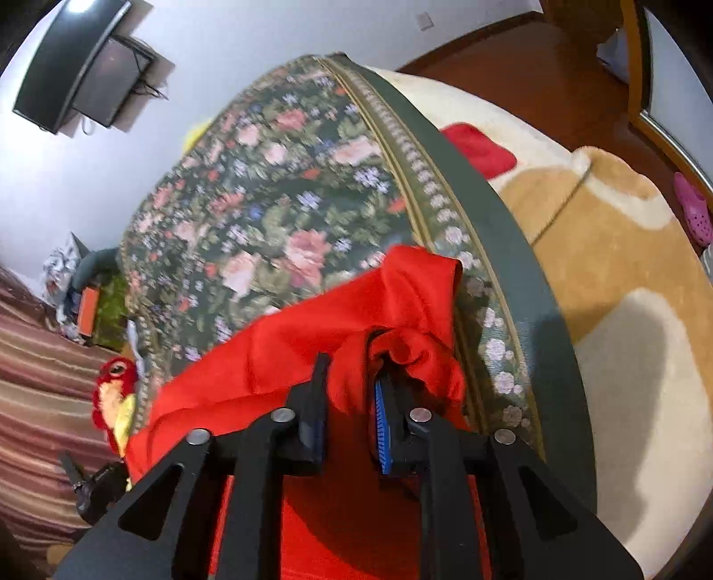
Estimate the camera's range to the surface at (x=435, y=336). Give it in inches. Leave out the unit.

4.6

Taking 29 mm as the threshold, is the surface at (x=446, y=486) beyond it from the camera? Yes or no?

Yes.

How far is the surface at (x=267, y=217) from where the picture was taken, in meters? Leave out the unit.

0.260

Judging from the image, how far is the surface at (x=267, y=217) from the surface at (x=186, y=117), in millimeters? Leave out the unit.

1223

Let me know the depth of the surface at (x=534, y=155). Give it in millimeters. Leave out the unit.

187

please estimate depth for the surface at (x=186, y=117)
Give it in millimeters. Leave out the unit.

931

